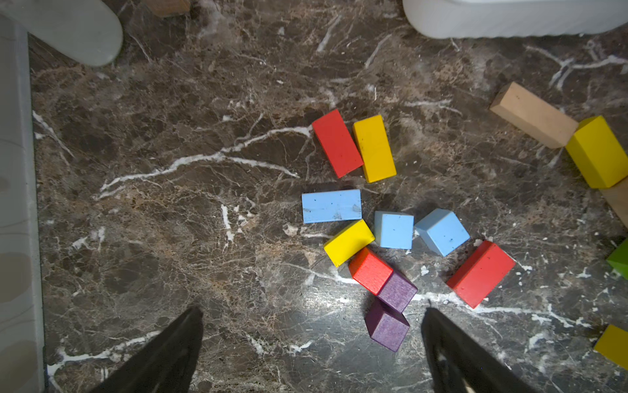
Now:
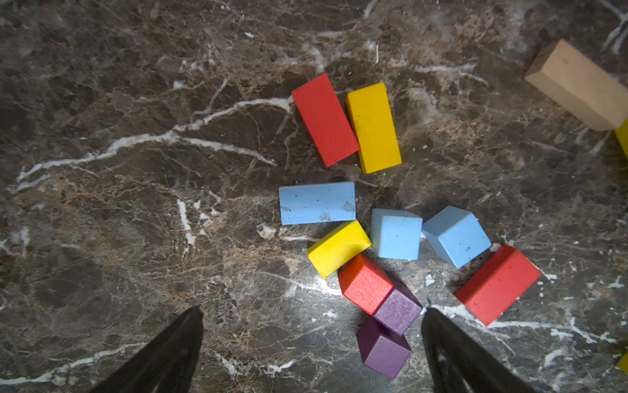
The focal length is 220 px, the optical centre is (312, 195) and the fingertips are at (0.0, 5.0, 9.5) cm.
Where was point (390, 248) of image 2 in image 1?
[388, 239]
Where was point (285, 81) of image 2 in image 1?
[306, 114]
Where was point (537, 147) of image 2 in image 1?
[505, 161]
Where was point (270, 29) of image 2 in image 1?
[295, 77]
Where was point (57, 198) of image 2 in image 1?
[128, 204]
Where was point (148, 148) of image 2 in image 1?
[201, 165]
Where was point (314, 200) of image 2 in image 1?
[329, 203]
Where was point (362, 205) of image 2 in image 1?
[367, 208]
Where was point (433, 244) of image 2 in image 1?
[426, 239]
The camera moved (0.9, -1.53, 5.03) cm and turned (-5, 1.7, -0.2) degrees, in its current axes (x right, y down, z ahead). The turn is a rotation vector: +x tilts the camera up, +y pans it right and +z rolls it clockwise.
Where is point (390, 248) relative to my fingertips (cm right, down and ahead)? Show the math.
Match in image 1: (388, 239)
Lens distortion: small
With the camera's turn undone = (388, 239) rotated by (5, -1.7, 0.2) degrees = (380, 219)
Disparity in y = 219 − 248 = -29 px
Pixels from centre = 219 − 195 = 24 px
Depth = (focal length × move down − pixels from centre × move ahead) ÷ disparity = (220 × (-1.53) − 24 × 5.03) ÷ (-29) = (-336.6 − 120.72) ÷ (-29) = -457.32 ÷ (-29) = 15.8 cm
Right of the camera ≈ 5.6 cm
Down from the camera ≈ 3.6 cm
From the fingertips = (right, down, depth) − fingertips = (5.6, 3.6, 15.8) − (0.0, 5.0, 9.5) = (5.6, -1.4, 6.3) cm
If I closed now, would that point be between the fingertips? no
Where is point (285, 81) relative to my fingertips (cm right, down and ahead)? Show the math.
Match in image 1: (306, 114)
Lens distortion: small
With the camera's turn undone = (306, 114) rotated by (5, -1.7, 0.2) degrees = (299, 91)
Disparity in x = 299 − 285 = 14 px
Pixels from centre = 299 − 312 = -13 px
Depth = (focal length × move right − pixels from centre × move ahead) ÷ disparity = (220 × 0.9 − (-13) × 5.03) ÷ 14 = (198 − (-65.39)) ÷ 14 = 263.39 ÷ 14 = 18.8 cm
Right of the camera ≈ -2.3 cm
Down from the camera ≈ -9.2 cm
From the fingertips = (right, down, depth) − fingertips = (-2.3, -9.2, 18.8) − (0.0, 5.0, 9.5) = (-2.3, -14.2, 9.3) cm
If I closed now, would that point be between the fingertips? no
